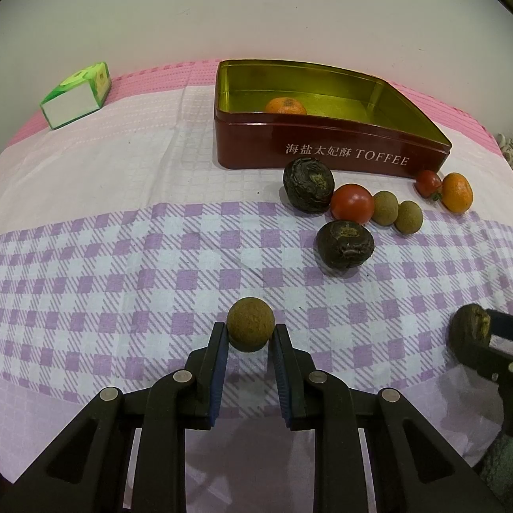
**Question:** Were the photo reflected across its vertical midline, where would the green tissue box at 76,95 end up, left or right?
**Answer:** right

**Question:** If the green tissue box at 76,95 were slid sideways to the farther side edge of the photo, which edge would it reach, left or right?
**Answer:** right

